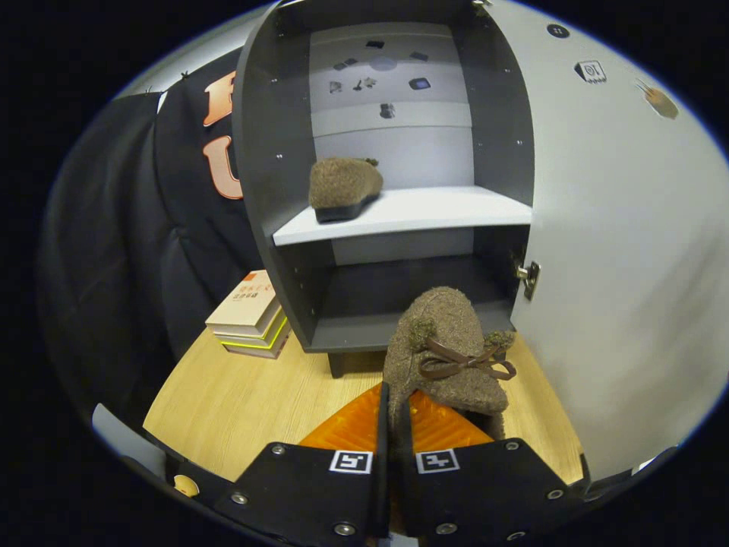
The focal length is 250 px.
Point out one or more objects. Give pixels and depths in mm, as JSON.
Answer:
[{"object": "cabinet", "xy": [271, 190], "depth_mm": 286}]

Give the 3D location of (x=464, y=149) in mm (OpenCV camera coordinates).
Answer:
(205, -311, 442)

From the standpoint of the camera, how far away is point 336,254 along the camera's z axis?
1.882 ft

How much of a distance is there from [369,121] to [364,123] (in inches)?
0.43

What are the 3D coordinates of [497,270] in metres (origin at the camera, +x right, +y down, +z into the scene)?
(0.240, -0.008, 0.406)

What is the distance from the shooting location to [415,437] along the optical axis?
0.075 meters

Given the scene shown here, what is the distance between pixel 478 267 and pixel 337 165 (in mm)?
375

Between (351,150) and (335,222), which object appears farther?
(351,150)

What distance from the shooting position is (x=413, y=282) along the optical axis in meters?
0.476

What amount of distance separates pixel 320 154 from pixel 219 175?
1.356 feet

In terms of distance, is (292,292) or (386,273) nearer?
(292,292)

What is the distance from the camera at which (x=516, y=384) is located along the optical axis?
0.328 metres

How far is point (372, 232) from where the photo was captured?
275mm

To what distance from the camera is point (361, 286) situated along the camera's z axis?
0.488m

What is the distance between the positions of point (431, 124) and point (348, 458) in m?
0.576

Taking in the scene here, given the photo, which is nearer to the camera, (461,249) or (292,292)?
(292,292)

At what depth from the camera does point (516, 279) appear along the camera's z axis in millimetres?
330

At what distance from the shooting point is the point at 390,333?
0.353 meters
